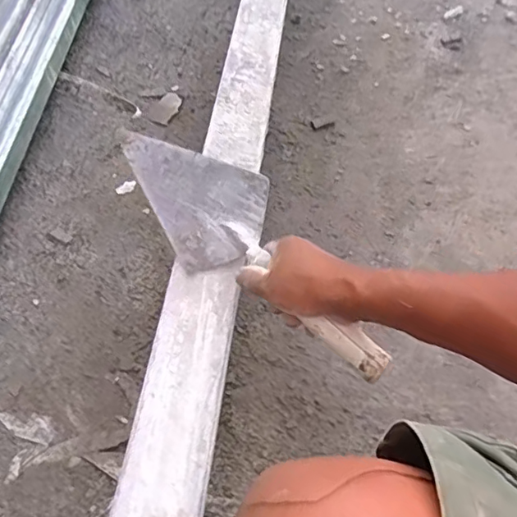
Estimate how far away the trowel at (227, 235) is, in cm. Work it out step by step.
Opposite edges: (119, 130), (380, 375)
Physical span ≈ 37.6 cm
Apparent span = √((380 - 119)² + (375 - 130)²) = 358 px
Focal length ≈ 540 px
Depth = focal length × physical span / apparent span = 540 × 37.6 / 358 = 56.7 cm
